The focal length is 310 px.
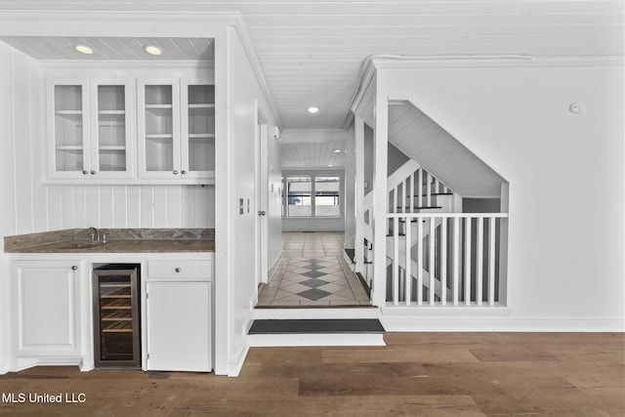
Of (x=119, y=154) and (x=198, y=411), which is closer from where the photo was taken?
(x=198, y=411)

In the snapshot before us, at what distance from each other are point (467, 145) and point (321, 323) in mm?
2094

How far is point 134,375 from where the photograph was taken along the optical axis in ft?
7.13

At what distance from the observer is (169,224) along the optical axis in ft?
8.96

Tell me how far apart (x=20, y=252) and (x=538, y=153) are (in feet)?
13.8

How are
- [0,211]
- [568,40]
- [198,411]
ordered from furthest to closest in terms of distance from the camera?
[568,40]
[0,211]
[198,411]

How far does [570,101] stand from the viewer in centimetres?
286

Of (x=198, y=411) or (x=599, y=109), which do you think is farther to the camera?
(x=599, y=109)

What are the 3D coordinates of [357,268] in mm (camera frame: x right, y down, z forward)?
(623, 818, 4301)

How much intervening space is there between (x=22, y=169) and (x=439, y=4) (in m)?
3.18

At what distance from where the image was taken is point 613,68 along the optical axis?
112 inches

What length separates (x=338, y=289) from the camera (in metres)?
3.53

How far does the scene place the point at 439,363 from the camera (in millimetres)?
2334

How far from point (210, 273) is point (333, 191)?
8.78 meters

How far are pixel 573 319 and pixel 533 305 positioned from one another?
382 millimetres

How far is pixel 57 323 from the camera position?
2.18 metres

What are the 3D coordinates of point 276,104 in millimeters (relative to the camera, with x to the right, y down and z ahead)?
(-481, -1409, 4223)

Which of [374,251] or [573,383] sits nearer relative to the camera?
[573,383]

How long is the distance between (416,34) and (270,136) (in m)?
2.22

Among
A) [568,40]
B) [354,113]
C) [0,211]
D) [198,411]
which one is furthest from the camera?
[354,113]

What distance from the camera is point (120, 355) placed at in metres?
2.24

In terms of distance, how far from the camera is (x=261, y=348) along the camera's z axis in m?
2.60

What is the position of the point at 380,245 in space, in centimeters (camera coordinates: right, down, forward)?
(64, 35, 294)
